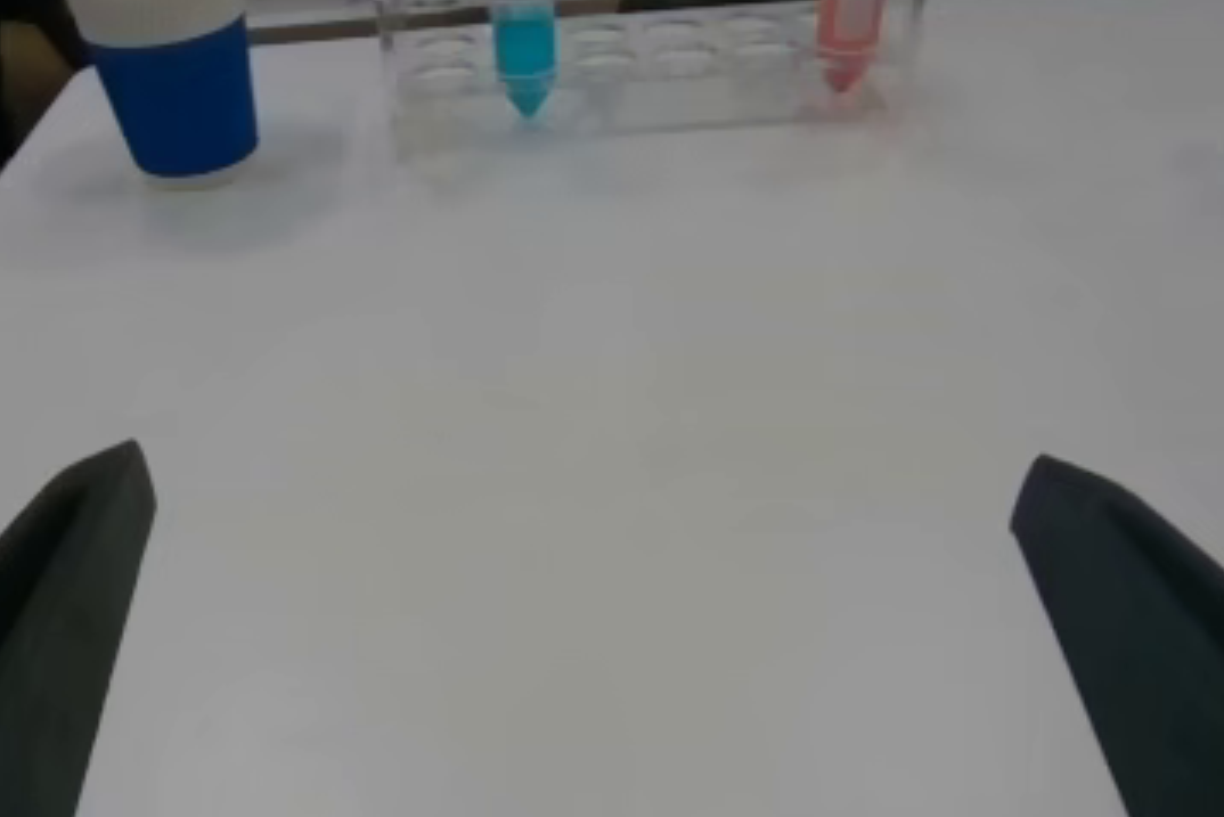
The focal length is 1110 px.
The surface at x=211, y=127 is 26 mm above the work surface.
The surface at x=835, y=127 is 0 mm above the work surface.
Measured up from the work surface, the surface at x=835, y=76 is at 18 mm.
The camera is 222 mm above the work surface.
